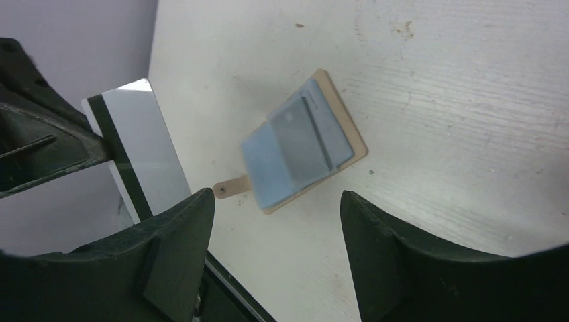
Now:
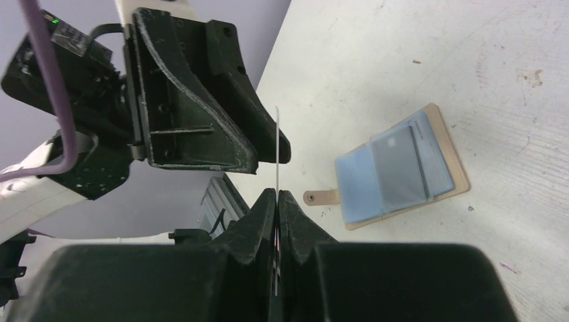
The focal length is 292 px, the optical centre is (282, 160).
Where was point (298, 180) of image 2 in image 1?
[209, 173]
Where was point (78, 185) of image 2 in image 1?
moved
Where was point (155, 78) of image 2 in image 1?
moved
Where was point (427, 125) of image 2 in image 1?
[319, 93]
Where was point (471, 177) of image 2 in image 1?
[367, 141]
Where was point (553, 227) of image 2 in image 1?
[440, 177]
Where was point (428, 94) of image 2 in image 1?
[315, 60]
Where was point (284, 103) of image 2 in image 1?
[179, 89]
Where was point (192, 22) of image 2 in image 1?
moved
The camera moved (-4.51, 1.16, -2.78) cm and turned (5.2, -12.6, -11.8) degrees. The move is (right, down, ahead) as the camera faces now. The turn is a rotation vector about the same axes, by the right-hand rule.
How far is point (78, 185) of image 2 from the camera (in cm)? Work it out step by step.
Same point in image 1: it moved, so can't triangulate
Depth ≈ 28.7 cm
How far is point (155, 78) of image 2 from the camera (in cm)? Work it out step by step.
Same point in image 1: it moved, so can't triangulate
Depth ≈ 18.8 cm
